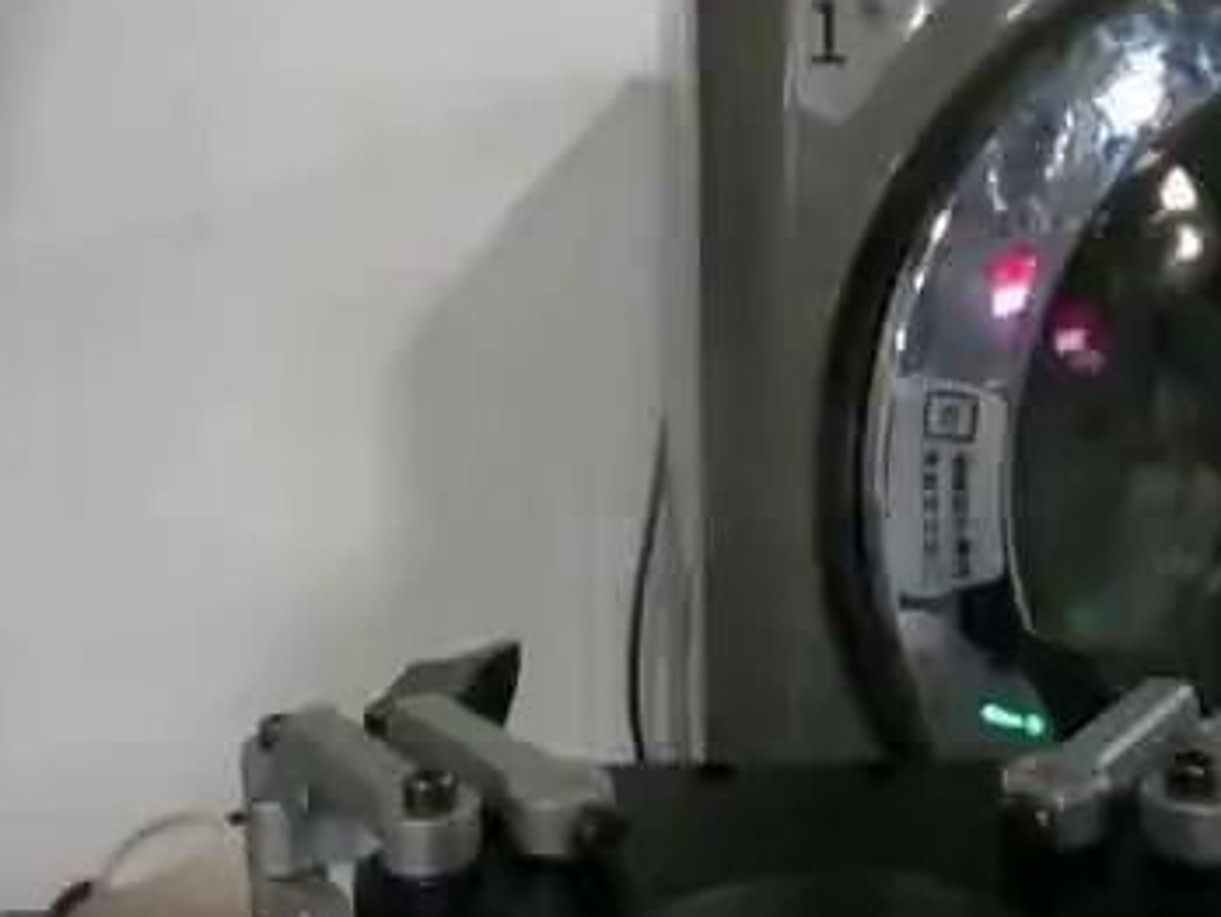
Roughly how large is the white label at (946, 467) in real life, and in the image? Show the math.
Real span: about 10.1 cm
Endpoints: (943, 594), (948, 384)
Apparent span = sqrt((948 - 943)^2 + (594 - 384)^2) = 210 px
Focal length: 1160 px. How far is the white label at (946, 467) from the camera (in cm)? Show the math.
Distance from the camera = focal length * real span / apparent span = 1160 * 10.1 / 210 = 55.8 cm
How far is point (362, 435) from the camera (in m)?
1.406
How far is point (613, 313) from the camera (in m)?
1.431
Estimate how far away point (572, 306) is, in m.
1.429
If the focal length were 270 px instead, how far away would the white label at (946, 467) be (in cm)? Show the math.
Distance from the camera = focal length * real span / apparent span = 270 * 10.1 / 210 = 13.0 cm
